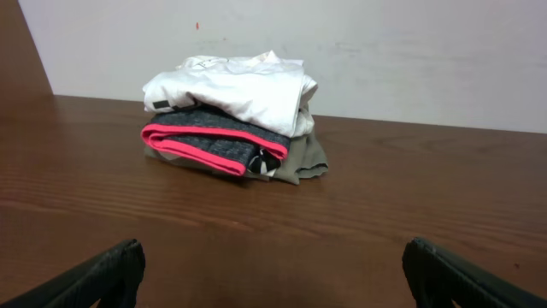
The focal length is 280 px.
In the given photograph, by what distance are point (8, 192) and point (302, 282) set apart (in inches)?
14.96

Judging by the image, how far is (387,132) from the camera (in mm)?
561

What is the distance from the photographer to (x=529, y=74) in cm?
53.9

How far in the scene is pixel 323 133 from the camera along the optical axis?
0.537 metres

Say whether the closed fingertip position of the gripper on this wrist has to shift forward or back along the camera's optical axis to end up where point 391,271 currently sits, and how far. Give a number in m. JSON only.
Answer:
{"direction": "forward", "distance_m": 0.186}

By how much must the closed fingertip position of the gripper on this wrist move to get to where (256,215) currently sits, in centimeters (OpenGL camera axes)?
(-2.2, -4.1, -24.4)

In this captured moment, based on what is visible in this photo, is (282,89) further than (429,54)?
No

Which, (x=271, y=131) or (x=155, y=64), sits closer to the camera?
(x=271, y=131)

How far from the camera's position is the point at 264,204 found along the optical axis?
1.172 ft

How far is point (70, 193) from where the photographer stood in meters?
0.351

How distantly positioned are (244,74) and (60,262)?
11.08 inches

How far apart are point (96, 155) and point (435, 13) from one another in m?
0.628

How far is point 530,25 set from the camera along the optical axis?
49.7 centimetres

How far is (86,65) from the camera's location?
59.1cm

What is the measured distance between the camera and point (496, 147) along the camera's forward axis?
529 millimetres

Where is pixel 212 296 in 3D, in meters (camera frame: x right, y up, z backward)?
(-0.057, -0.128, -0.248)

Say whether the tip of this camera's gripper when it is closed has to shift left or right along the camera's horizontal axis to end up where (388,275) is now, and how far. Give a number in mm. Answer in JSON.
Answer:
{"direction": "right", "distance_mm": 115}

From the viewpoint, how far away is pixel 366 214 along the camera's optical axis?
0.353 meters

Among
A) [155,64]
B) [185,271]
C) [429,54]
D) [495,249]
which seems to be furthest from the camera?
[155,64]

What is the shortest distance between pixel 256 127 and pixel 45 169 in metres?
0.314

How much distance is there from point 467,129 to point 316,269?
51.9 cm

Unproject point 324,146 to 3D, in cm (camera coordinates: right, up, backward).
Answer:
(8.6, 1.3, -49.5)

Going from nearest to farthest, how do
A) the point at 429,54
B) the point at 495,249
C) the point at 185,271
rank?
1. the point at 185,271
2. the point at 495,249
3. the point at 429,54

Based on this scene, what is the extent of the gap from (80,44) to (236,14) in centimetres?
33.5

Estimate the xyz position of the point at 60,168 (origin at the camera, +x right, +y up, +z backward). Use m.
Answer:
(-0.310, -0.020, -0.396)

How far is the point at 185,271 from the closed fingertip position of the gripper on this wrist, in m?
0.210

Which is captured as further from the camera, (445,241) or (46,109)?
(46,109)
